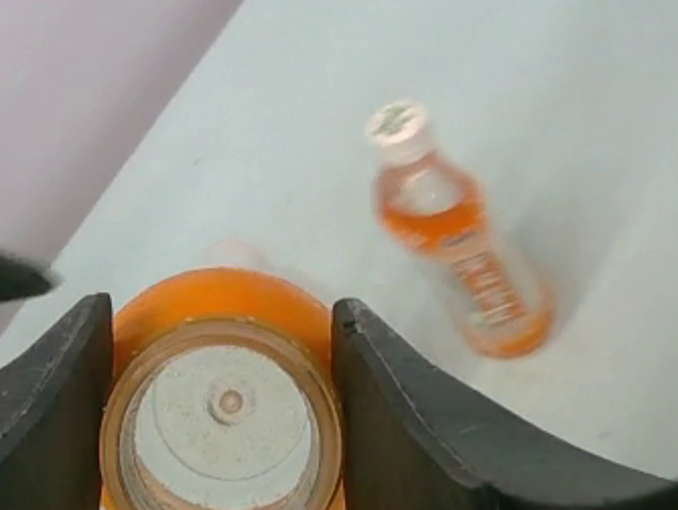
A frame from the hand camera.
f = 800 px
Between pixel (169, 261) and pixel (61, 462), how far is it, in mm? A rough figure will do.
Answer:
Pixel (169, 261) lies at a distance from pixel (61, 462) of about 664 mm.
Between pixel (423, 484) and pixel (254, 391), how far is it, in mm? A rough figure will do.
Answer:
Pixel (423, 484) lies at a distance from pixel (254, 391) of about 67 mm.
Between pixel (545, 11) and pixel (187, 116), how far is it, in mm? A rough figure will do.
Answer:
Pixel (545, 11) lies at a distance from pixel (187, 116) of about 379 mm.
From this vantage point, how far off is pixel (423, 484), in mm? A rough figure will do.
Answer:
In this image, the depth of pixel (423, 484) is roughly 82 mm.
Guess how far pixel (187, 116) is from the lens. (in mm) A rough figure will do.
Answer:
The camera sees pixel (187, 116) at a depth of 854 mm.
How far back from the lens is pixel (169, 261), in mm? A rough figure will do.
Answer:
The distance from the camera to pixel (169, 261) is 749 mm.
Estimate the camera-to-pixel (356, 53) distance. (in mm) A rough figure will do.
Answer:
Pixel (356, 53) has a depth from the camera of 781 mm.
